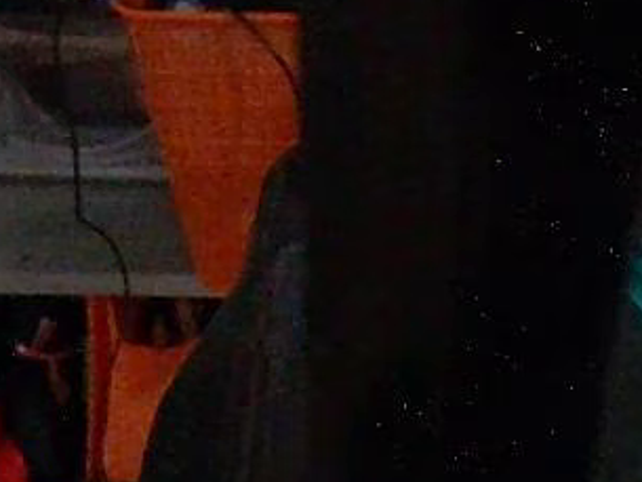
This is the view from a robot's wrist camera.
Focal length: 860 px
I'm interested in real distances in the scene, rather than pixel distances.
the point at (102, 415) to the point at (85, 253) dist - 14.5 cm
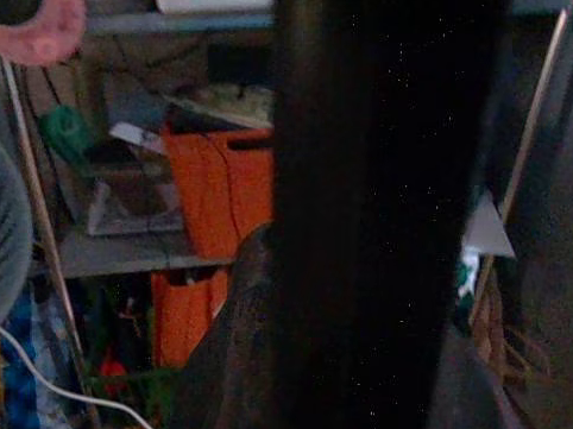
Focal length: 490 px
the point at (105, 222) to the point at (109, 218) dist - 1.2 cm
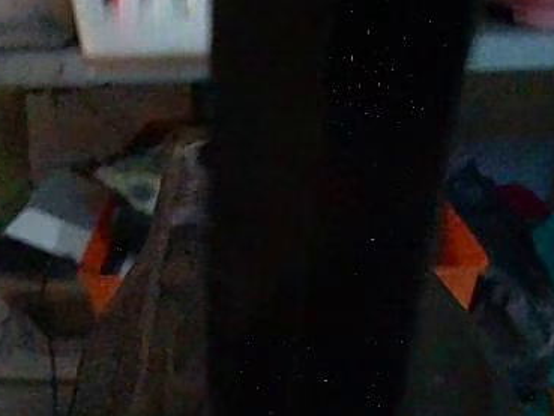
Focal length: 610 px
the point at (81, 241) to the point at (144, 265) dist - 50.6 cm
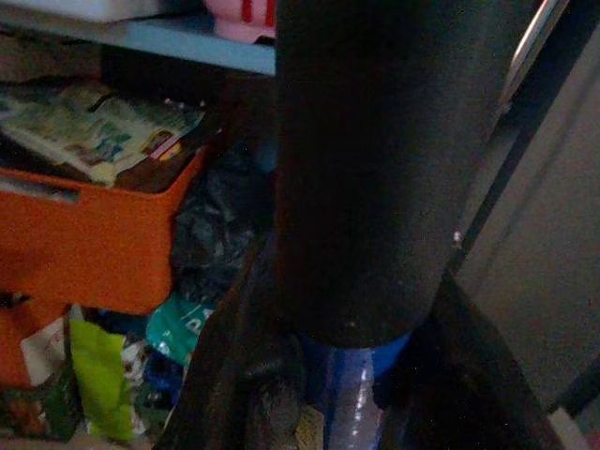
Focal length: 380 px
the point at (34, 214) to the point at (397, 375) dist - 47.8 cm
